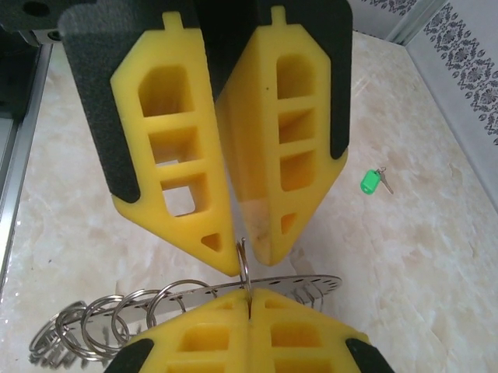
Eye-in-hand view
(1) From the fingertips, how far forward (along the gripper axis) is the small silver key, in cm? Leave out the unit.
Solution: 37.3
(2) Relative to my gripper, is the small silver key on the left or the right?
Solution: right
